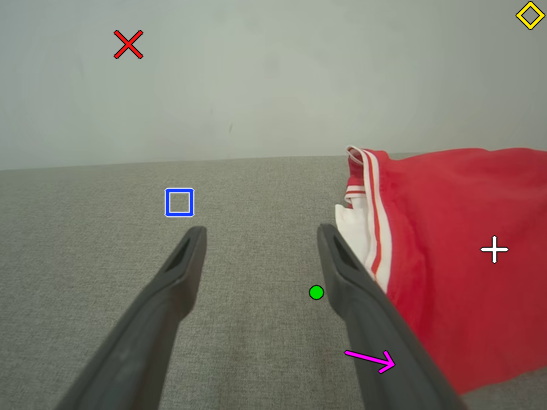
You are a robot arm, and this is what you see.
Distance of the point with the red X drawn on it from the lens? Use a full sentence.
From the viewpoint of this photo, the point with the red X drawn on it is 48.9 centimeters away.
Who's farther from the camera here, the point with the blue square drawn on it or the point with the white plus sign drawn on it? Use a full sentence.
Depth comparison of the point with the blue square drawn on it and the point with the white plus sign drawn on it: the farther is the point with the blue square drawn on it.
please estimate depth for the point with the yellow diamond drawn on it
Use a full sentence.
The estimated depth of the point with the yellow diamond drawn on it from the camera is 42.7 centimeters.
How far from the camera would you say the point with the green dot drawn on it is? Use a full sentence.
From the viewpoint of this photo, the point with the green dot drawn on it is 19.5 centimeters away.
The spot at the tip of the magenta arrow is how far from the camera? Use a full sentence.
Looking through the camera, the spot at the tip of the magenta arrow is about 6.0 centimeters away.
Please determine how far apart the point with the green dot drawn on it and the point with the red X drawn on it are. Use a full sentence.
The direct distance between the point with the green dot drawn on it and the point with the red X drawn on it works out to 52.4 centimeters.
